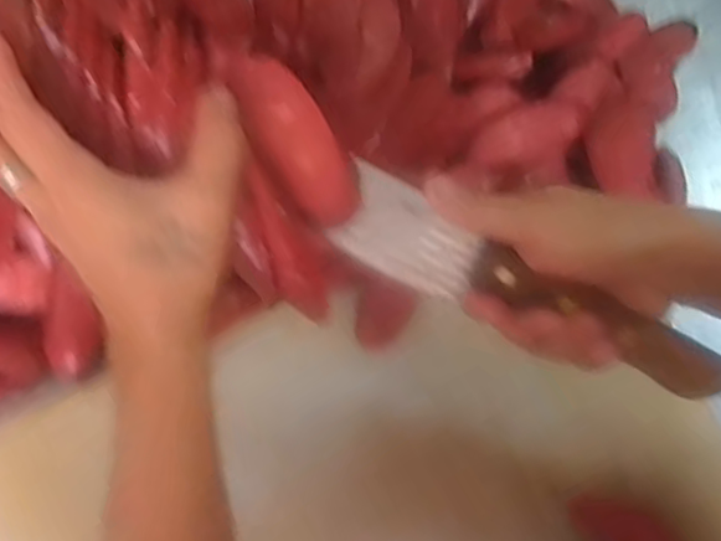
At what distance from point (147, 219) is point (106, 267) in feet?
0.097

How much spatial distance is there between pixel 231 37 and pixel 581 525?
37.2cm

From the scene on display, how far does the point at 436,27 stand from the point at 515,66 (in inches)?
2.46

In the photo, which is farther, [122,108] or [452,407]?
[452,407]

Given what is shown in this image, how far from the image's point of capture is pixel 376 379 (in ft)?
1.663

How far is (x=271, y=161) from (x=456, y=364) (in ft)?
0.663

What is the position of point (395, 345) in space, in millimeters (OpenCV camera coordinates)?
(23, 49, 509)

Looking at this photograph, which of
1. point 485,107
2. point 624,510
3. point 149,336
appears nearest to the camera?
point 149,336

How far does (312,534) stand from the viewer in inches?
19.05

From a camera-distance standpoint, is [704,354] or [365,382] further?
[365,382]

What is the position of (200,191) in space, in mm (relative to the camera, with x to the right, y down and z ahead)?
(-68, -33, 330)

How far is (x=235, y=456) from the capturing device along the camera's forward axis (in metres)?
0.498

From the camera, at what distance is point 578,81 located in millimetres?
549

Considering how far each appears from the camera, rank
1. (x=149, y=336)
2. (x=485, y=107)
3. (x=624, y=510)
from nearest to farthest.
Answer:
1. (x=149, y=336)
2. (x=624, y=510)
3. (x=485, y=107)

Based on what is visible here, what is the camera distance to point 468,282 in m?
0.368

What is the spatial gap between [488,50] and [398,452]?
0.282 m

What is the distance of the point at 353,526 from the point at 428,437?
2.84 inches

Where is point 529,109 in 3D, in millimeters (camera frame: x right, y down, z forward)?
(122, -116, 547)

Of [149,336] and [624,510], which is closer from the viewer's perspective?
[149,336]

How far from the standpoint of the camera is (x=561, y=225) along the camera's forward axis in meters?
0.325

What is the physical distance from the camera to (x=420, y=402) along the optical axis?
1.637ft

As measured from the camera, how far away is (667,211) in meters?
0.326

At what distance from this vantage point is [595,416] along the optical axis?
1.563 ft
